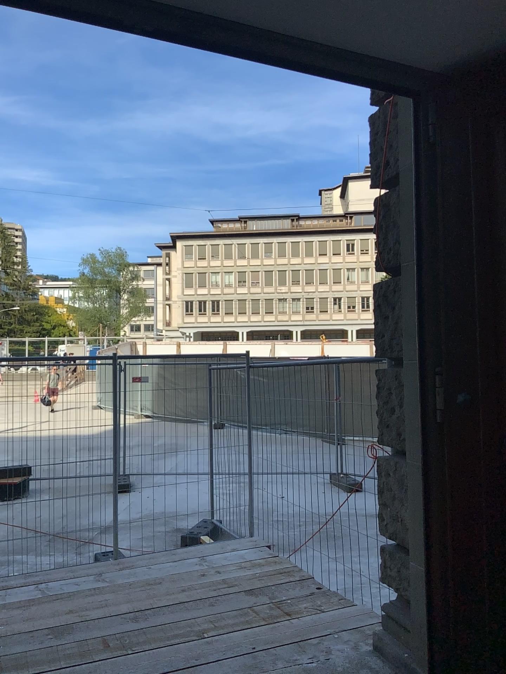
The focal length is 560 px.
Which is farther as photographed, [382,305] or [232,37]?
[382,305]

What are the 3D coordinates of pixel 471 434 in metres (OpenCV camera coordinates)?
(0.88, 0.42, 2.26)

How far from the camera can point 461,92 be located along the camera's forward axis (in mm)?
2355

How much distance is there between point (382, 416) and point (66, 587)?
8.89 ft

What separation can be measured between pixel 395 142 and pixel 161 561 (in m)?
3.85

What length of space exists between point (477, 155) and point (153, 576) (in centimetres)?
374

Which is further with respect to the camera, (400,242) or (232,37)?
(400,242)

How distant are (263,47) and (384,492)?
237 cm

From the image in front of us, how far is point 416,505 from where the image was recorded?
8.02 feet

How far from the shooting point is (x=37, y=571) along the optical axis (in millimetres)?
4527

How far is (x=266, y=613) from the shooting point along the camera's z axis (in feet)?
12.1

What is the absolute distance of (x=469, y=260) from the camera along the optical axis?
7.45 ft

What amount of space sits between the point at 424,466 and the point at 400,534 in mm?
837

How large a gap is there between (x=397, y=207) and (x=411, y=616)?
194 cm

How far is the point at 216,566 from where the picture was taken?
15.0 ft

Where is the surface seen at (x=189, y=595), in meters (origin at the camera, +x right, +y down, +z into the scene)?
(-0.44, 1.88, 3.97)

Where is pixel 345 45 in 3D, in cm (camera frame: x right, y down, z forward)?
(37, -113, 223)

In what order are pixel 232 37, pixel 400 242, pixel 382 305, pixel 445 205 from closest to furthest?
pixel 232 37
pixel 445 205
pixel 400 242
pixel 382 305

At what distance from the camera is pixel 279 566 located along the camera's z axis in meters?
4.50

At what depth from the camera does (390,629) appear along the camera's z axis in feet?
10.2

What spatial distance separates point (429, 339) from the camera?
2.42 metres

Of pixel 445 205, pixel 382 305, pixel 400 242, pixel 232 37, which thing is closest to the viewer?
pixel 232 37
